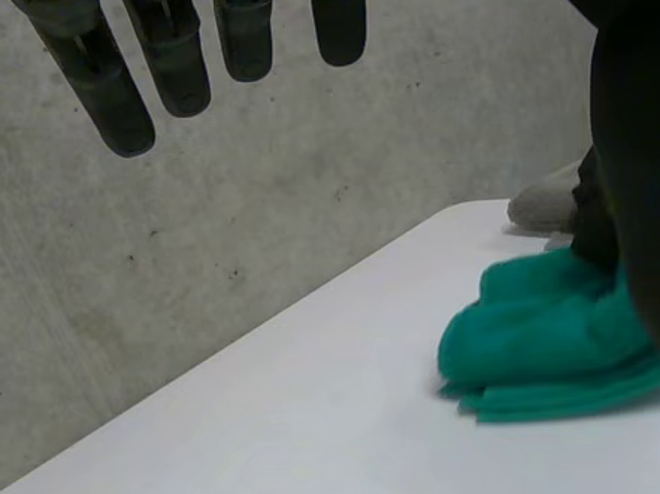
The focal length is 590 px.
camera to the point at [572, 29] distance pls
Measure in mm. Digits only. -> 1283
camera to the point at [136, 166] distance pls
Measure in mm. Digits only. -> 678
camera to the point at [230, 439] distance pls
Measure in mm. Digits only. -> 522
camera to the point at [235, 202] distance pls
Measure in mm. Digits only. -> 758
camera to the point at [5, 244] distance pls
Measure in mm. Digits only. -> 595
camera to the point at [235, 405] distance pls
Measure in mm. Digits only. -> 582
